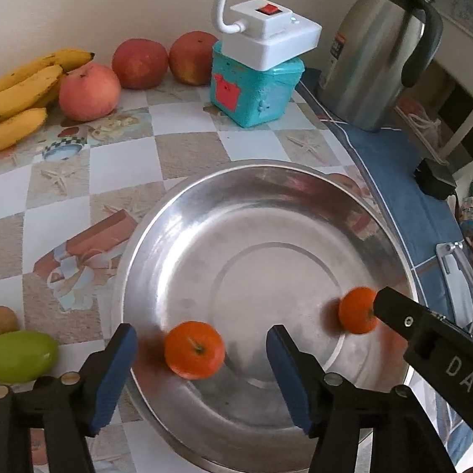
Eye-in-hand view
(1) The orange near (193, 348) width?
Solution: The physical width of the orange near (193, 348) comes out to 3.6 cm.
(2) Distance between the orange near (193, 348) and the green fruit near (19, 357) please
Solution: Going straight from the orange near (193, 348) to the green fruit near (19, 357) covers 11.5 cm.
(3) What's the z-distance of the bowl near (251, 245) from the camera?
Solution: Relative to the camera, the bowl near (251, 245) sits at a depth of 19.9 cm.
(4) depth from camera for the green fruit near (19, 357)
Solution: Looking through the camera, the green fruit near (19, 357) is about 12.8 cm away.
